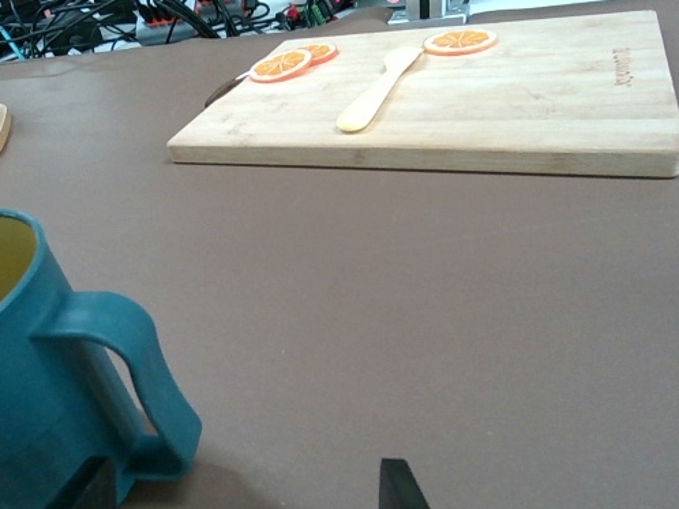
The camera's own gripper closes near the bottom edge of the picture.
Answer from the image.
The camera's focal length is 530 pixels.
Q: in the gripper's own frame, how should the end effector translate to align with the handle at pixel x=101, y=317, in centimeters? 3.8 centimetres left; 5.8 centimetres up
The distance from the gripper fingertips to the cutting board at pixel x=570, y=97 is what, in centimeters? Approximately 32.0 centimetres
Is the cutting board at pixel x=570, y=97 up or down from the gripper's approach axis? Up
